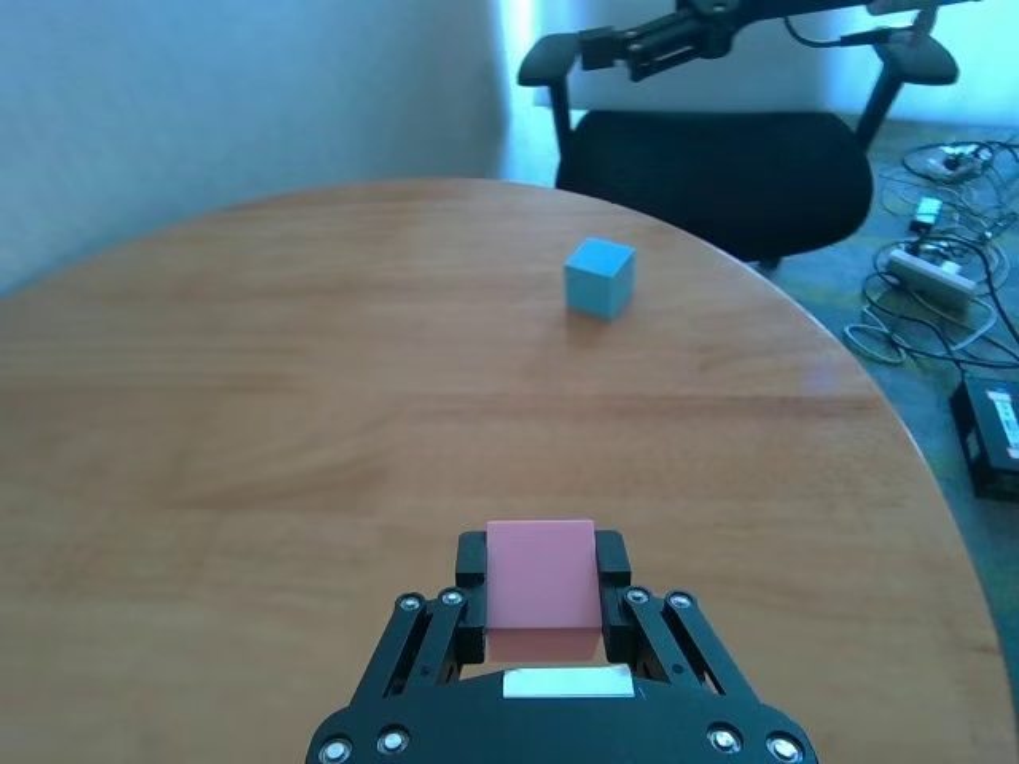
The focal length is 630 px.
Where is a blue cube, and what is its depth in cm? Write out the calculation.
Position in the image: (599, 269)
Edges: (596, 315), (600, 239)
Size in pixels = √((600 − 596)² + (315 − 239)²) = 76 px
True size ≈ 4.3 cm
Depth = focal length × true size ÷ size in pixels = 630 × 4.3 ÷ 76 = 35.6 cm
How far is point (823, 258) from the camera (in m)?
1.571
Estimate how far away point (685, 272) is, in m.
0.379
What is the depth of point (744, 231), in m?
1.032
